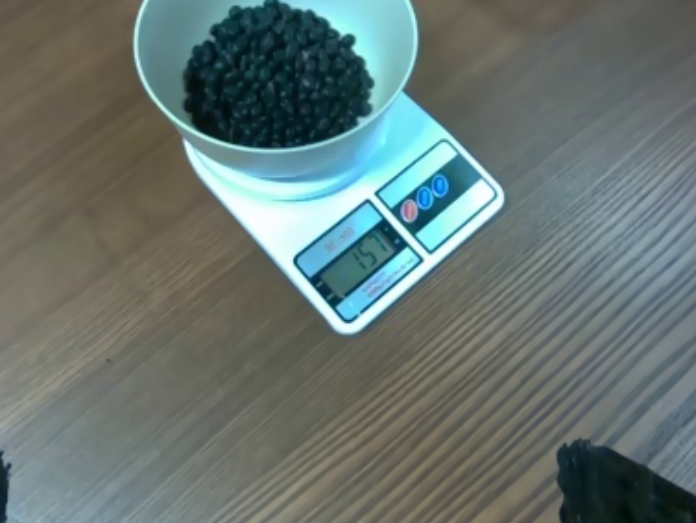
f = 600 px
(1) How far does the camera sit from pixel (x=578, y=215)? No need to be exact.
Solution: Approx. 44 cm
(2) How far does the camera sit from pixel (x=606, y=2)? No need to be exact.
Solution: Approx. 51 cm
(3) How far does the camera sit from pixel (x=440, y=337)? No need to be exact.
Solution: Approx. 40 cm
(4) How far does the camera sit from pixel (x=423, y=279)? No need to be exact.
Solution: Approx. 41 cm
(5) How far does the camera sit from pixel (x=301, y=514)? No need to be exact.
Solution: Approx. 35 cm
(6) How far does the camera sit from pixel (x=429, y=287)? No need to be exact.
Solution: Approx. 41 cm
